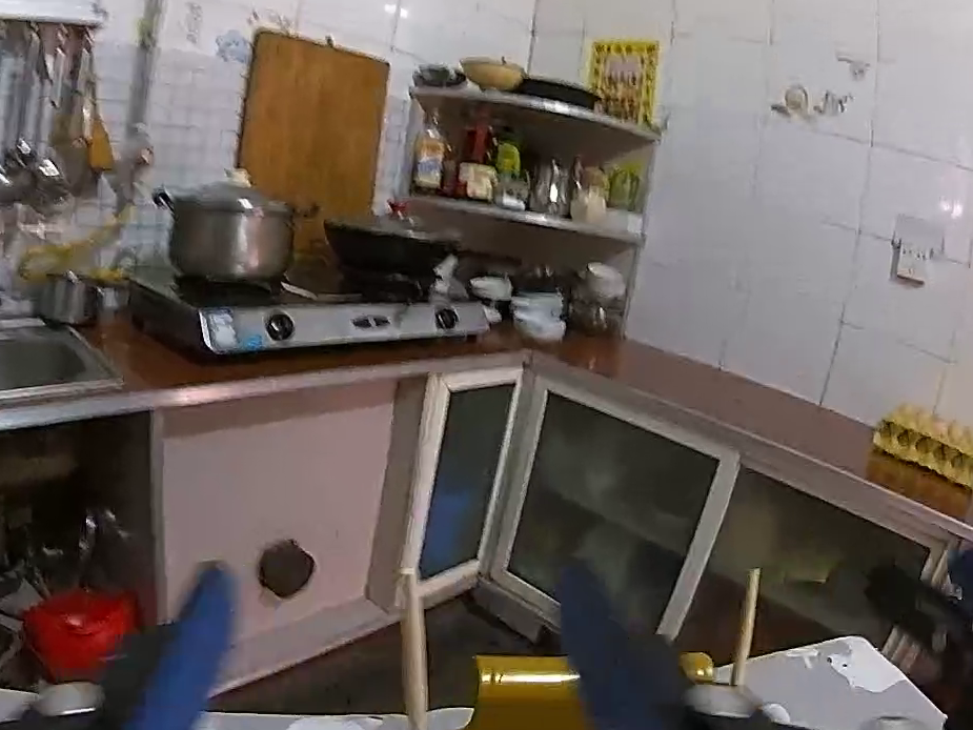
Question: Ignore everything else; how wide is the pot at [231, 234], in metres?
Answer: 0.232

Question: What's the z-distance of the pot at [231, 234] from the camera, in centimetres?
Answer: 111.6

